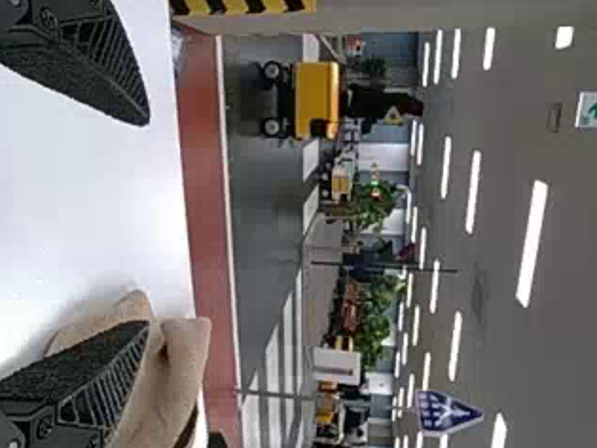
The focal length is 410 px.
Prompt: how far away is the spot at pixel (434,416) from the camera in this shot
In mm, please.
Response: Maybe 3123 mm.

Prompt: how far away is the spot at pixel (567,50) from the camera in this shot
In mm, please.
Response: Maybe 3384 mm.

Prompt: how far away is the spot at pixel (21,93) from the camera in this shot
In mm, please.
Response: Maybe 335 mm.

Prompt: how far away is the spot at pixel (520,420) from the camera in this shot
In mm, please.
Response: Maybe 4139 mm.

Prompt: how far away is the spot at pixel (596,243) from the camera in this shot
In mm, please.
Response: Maybe 2854 mm.

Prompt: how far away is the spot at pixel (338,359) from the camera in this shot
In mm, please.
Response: Maybe 7682 mm.

